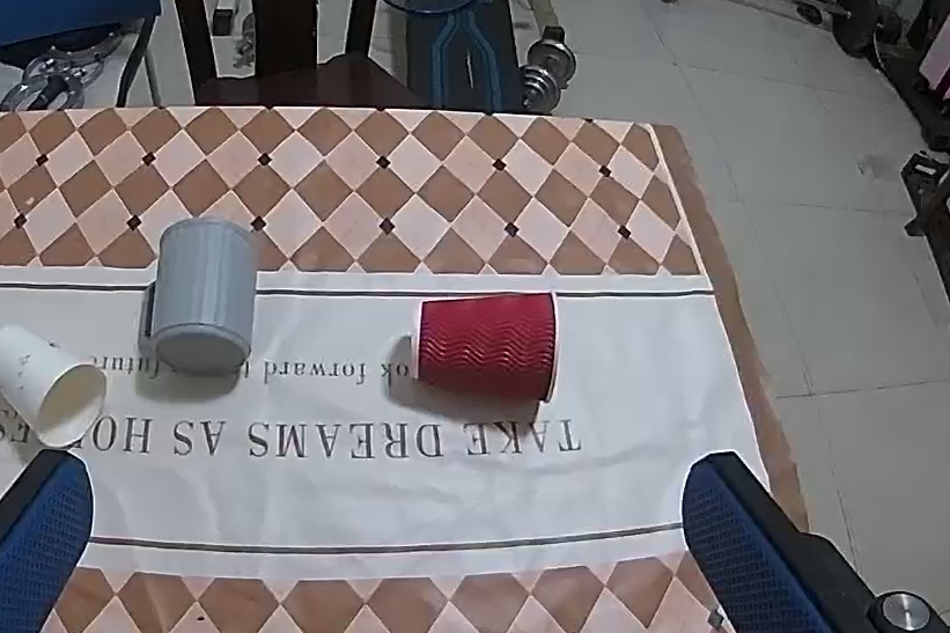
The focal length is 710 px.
Query: To make the white paper cup @ column 53, row 389 bump the red paper cup @ column 491, row 347 by a sideways shove, should the shove go leftward or rightward, as the camera sees it? Return JSON.
Result: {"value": "rightward"}
Query: Starting at the white paper cup @ column 53, row 389 and applying the offset to the red paper cup @ column 491, row 347 twice, on which side of the red paper cup @ column 491, row 347 do you land, left or right? Return JSON.
Result: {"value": "right"}
